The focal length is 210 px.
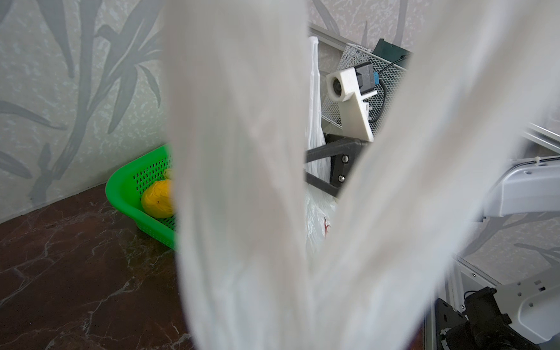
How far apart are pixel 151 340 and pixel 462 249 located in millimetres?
809

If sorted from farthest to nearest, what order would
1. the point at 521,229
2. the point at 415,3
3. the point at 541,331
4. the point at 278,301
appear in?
the point at 521,229 > the point at 415,3 > the point at 541,331 > the point at 278,301

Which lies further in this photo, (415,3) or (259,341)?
(415,3)

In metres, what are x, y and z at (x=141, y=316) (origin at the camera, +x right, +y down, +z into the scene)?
(-0.205, 0.197, 0.326)

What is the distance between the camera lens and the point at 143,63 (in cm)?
44.9

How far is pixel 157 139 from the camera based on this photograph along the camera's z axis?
0.564 meters

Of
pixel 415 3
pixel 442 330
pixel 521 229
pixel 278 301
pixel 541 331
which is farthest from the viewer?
pixel 521 229

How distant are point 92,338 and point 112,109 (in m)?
0.371

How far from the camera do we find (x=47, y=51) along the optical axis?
0.333m

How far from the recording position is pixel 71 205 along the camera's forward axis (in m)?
0.417

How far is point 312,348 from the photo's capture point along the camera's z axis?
0.096 meters

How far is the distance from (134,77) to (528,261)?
106.6 cm

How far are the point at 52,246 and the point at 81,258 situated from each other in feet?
0.159

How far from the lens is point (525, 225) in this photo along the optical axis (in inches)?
21.21

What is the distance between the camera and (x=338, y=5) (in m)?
0.586

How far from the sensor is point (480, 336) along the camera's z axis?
13.51 inches

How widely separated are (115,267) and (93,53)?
34.0 cm

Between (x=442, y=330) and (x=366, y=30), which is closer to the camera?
(x=442, y=330)

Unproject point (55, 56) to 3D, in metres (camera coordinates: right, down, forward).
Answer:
(-0.344, -0.170, 0.342)

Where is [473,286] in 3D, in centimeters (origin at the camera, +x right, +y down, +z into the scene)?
(53.7, 29.0, 57.3)

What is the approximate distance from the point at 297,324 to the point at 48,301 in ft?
1.383

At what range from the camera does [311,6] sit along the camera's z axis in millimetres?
621

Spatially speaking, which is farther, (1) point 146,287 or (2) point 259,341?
(1) point 146,287
